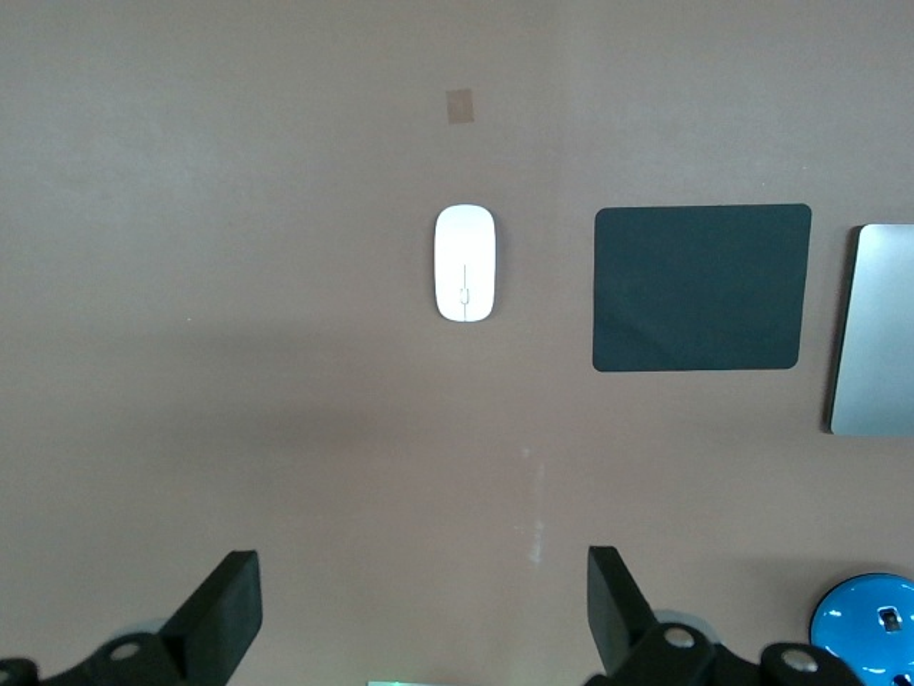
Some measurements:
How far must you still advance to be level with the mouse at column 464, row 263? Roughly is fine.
roughly 15 in

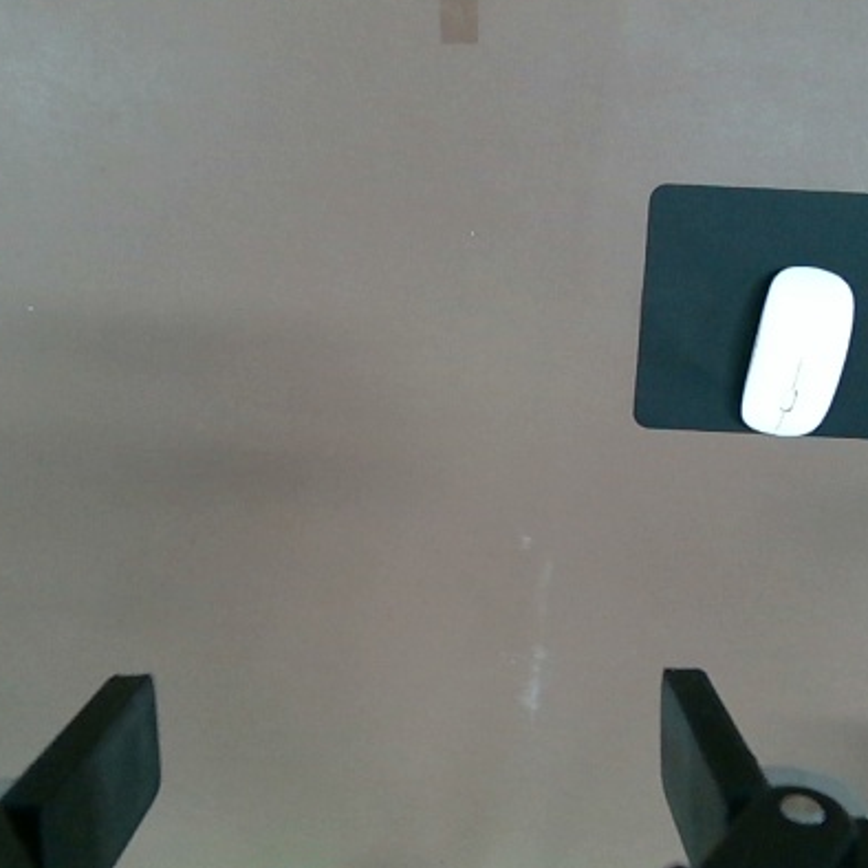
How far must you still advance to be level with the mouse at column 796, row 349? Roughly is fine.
roughly 15 in

